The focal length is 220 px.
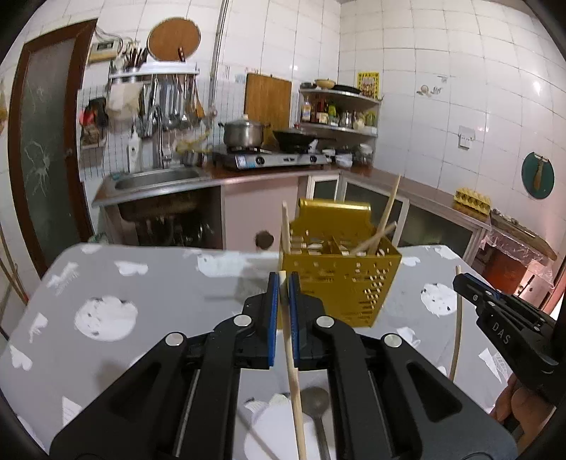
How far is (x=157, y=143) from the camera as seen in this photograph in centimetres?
117.3

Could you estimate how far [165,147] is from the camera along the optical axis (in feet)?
3.922

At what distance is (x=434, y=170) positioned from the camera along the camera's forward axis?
4.736ft

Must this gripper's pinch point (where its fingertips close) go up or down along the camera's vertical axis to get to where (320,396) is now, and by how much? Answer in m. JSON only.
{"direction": "down", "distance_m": 0.161}

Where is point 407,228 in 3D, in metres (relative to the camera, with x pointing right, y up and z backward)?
(0.800, -0.020, -1.249)

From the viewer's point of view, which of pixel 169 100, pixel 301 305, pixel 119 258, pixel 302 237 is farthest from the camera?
pixel 169 100

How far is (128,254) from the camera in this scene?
1.253 ft

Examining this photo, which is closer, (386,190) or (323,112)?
(386,190)

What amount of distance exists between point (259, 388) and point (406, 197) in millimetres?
1306

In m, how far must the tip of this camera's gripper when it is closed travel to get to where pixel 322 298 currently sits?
0.154

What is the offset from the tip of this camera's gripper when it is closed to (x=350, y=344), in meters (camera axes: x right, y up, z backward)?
(0.022, -0.003, 0.071)

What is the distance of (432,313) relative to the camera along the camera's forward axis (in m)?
0.309

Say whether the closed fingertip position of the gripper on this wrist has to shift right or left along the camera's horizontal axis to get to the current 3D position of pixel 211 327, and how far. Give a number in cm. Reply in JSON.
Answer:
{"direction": "left", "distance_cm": 9.9}

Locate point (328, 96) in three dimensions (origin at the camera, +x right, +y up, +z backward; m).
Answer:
(0.410, 1.156, -1.688)

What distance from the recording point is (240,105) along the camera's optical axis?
1447mm

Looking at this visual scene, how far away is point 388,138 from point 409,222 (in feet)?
3.011

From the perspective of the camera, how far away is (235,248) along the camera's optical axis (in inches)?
49.31

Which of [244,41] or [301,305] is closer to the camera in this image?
[301,305]

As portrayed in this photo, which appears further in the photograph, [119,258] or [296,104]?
[296,104]

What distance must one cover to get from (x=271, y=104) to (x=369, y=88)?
98.5cm

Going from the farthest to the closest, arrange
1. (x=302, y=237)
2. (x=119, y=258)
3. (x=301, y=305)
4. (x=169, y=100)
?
(x=169, y=100) > (x=119, y=258) > (x=302, y=237) > (x=301, y=305)

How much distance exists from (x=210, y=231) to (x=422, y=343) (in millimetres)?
1208

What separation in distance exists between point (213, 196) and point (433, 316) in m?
1.046

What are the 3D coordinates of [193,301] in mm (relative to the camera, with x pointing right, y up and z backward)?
(-140, -119, -309)

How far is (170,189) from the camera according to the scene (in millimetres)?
839

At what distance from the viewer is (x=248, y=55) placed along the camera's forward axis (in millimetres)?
1288

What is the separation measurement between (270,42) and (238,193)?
1.358m
